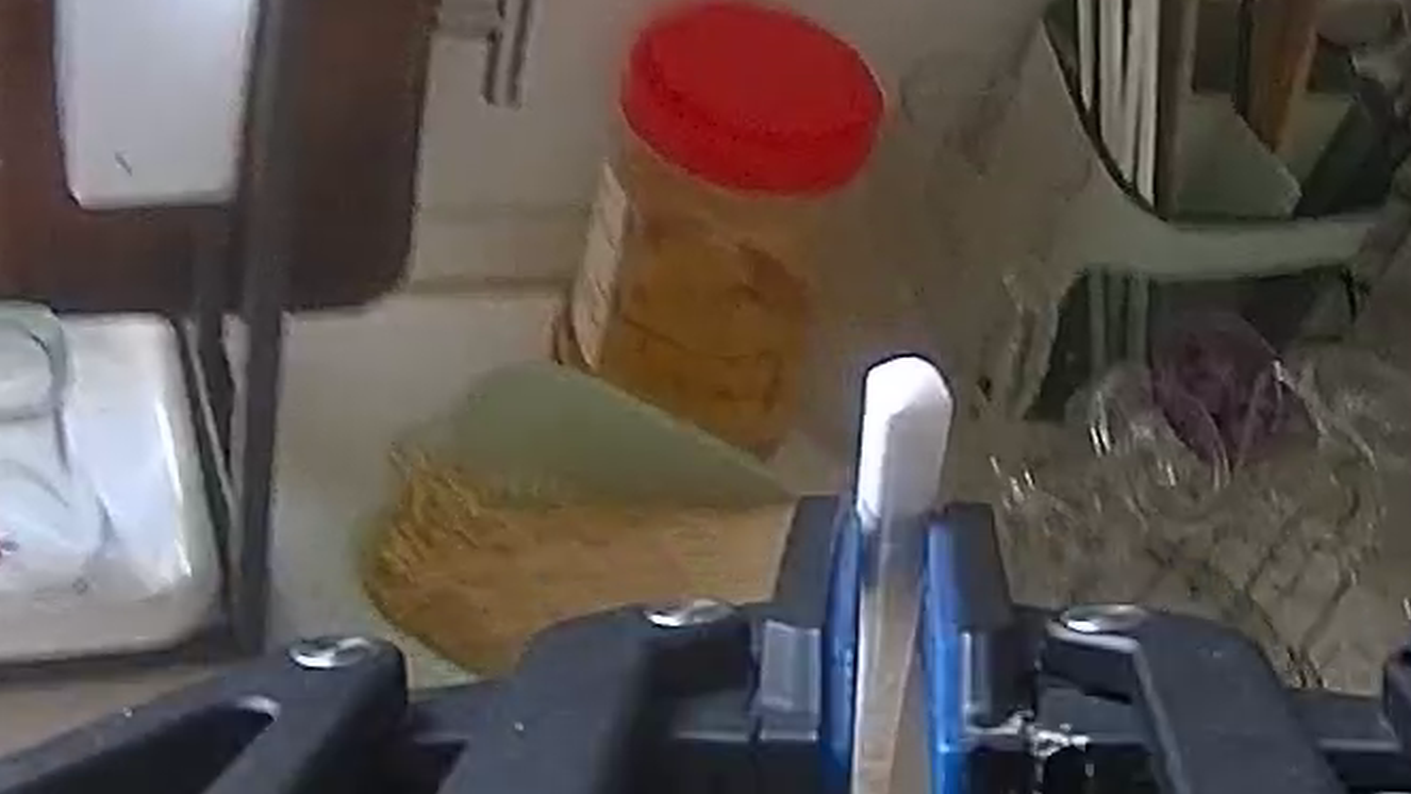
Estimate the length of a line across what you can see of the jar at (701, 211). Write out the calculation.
Real size ~ 8.0 cm
Opposite edges: (599, 182), (816, 245)
Apparent size = sqrt((816 - 599)**2 + (245 - 182)**2) = 226 px
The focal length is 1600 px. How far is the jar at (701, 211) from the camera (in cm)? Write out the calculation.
Depth = focal length * real size / apparent size = 1600 * 8.0 / 226 = 56.6 cm
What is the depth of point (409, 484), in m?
0.488
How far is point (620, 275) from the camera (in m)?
0.572
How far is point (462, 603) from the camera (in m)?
0.471
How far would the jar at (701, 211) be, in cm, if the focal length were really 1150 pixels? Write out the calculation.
Depth = focal length * real size / apparent size = 1150 * 8.0 / 226 = 40.7 cm
